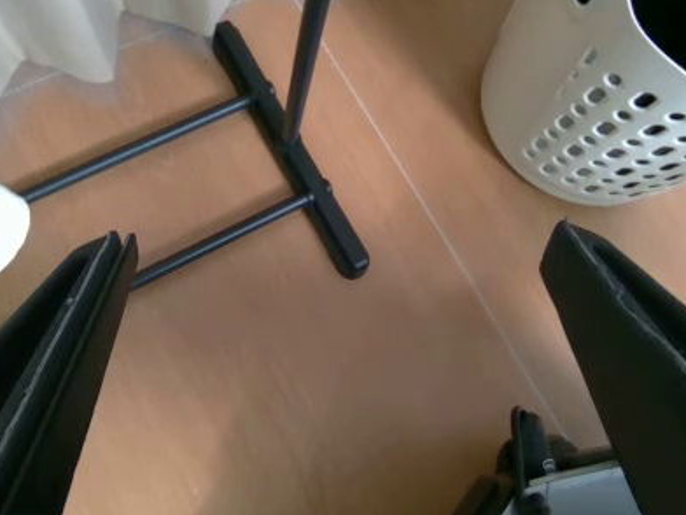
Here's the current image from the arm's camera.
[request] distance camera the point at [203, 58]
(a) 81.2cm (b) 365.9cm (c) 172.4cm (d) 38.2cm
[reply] a
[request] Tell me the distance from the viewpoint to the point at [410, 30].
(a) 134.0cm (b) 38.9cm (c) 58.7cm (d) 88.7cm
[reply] d
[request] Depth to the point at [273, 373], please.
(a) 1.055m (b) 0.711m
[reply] b
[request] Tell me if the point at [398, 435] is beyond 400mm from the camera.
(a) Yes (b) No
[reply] a
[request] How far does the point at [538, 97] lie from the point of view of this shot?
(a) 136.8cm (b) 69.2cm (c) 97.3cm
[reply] b
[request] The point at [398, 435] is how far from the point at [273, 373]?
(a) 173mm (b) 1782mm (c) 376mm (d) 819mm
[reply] a
